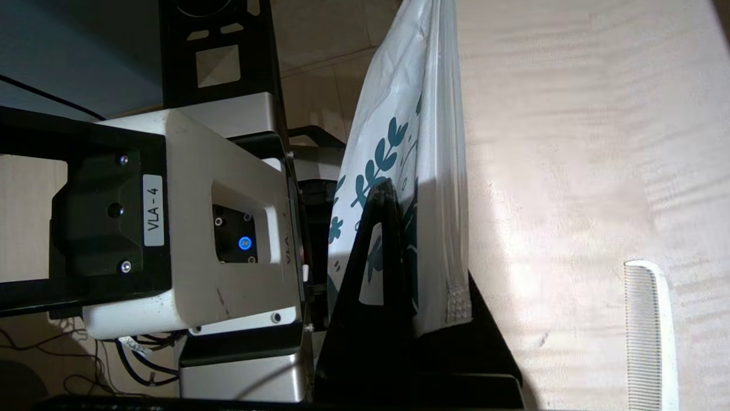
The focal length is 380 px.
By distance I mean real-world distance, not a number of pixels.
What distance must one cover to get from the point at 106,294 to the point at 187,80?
1.275ft

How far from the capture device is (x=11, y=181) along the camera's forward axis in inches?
52.28

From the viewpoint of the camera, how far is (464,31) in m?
0.30

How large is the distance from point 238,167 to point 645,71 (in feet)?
1.08

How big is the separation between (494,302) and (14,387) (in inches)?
64.67

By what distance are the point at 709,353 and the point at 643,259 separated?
0.07m

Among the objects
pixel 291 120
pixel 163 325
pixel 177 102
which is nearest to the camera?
pixel 163 325

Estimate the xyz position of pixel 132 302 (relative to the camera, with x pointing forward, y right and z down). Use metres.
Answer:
(0.206, -0.128, 0.053)

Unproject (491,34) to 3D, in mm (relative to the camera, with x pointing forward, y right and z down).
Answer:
(295, 99, -135)

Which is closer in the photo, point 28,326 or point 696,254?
point 696,254

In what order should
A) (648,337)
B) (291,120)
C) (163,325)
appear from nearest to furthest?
(163,325) < (648,337) < (291,120)

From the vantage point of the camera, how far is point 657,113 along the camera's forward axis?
267 mm

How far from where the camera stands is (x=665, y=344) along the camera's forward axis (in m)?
0.24

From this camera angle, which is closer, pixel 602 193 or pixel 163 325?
pixel 163 325

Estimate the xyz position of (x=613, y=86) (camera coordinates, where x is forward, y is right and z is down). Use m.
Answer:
(0.274, 0.183, -0.088)

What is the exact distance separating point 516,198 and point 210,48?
44.3 centimetres

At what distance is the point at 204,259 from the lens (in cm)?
24.7

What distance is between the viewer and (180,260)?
220mm

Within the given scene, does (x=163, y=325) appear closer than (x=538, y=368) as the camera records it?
Yes

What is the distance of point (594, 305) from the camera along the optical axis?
0.26 m

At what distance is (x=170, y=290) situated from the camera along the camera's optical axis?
0.21 metres

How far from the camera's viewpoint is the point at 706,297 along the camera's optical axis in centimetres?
24.5

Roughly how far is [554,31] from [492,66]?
0.05 metres
